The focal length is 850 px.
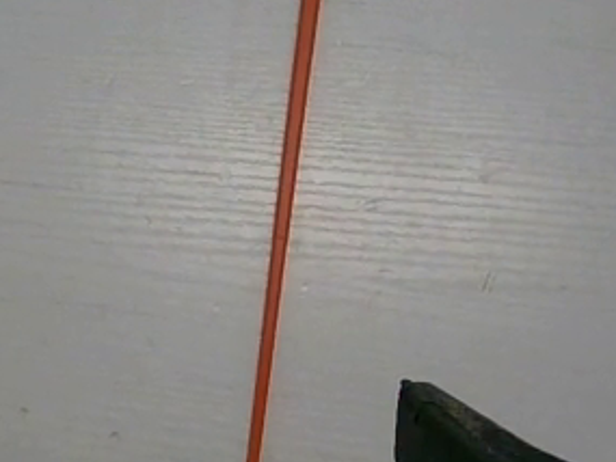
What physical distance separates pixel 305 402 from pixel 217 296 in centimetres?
4.9

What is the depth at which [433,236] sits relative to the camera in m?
0.312

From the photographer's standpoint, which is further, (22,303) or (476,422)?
(22,303)

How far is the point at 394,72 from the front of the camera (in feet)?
1.050

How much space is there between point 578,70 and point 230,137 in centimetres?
12.7

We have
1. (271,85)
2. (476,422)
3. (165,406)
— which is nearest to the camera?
(476,422)

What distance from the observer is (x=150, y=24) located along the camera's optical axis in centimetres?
31.6

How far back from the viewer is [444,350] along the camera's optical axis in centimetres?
30.6

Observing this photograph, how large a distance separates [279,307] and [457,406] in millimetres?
177

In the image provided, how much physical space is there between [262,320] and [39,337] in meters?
0.081

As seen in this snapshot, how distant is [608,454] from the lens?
305mm

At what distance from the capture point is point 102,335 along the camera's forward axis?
0.977 ft

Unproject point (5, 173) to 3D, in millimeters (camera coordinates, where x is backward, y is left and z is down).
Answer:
(-304, 111, -22)

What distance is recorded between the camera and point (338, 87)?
318 mm

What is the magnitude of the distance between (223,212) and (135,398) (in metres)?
0.074

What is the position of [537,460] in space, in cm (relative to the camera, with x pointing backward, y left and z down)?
(-10.7, -2.8, 2.9)

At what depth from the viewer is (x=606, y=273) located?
0.314m

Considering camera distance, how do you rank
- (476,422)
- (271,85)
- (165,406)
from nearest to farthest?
(476,422), (165,406), (271,85)

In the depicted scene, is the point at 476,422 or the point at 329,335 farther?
the point at 329,335

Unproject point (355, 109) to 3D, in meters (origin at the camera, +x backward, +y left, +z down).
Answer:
(-0.317, -0.016, -0.044)

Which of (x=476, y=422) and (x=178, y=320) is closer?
(x=476, y=422)

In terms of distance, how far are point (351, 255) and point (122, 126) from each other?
0.314ft

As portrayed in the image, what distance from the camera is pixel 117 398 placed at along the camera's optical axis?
0.968 feet
